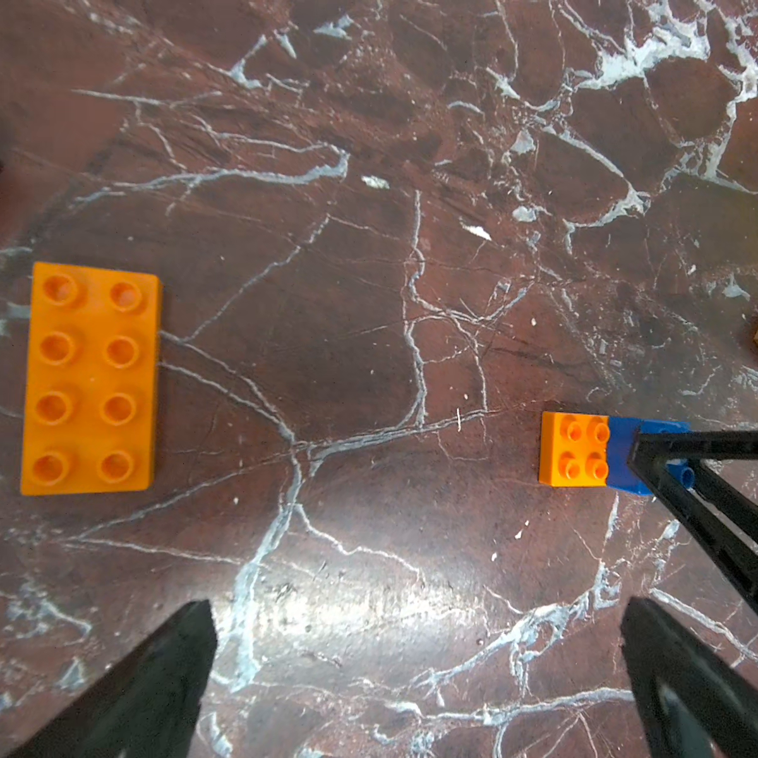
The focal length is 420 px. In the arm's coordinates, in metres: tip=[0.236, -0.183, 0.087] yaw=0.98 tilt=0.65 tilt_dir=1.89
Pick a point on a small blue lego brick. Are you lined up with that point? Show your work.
Small blue lego brick: pixel (622, 480)
Where the gripper would land if it went straight down: (334, 523)
Error right in the picture ≈ 0.132 m
Error up in the picture ≈ 0.008 m
Picture right, in the arm's axes = (cos(yaw), sin(yaw)) = (cos(0.98), sin(0.98)) = (0.557, 0.830)
Picture up, in the arm's axes = (-sin(yaw), cos(yaw)) = (-0.830, 0.557)
Move = error right * picture right + error up * picture up = 0.132 * (0.557, 0.830) + 0.008 * (-0.830, 0.557) = (0.067, 0.114) m
Goal = tip + move = (0.236, -0.183) + (0.067, 0.114) = (0.303, -0.069) m
Distance to move = sqrt(0.067^2 + 0.114^2) = 0.132 m
Lined up (within 0.02 m)? 0.132 >= 0.02, so no
